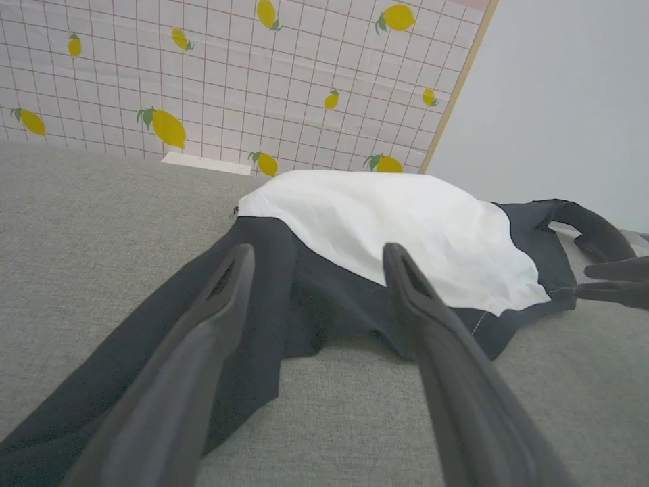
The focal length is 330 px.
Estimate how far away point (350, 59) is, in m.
0.747
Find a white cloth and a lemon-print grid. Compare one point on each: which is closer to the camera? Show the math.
White cloth: at (348, 212), depth: about 26.8 cm
Lemon-print grid: at (234, 85), depth: about 77.4 cm
Compare the depths: 26.8 < 77.4
Closer: white cloth
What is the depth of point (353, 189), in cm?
28.7
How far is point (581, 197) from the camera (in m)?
1.142
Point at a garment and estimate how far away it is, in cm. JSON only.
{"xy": [318, 305], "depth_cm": 21.0}
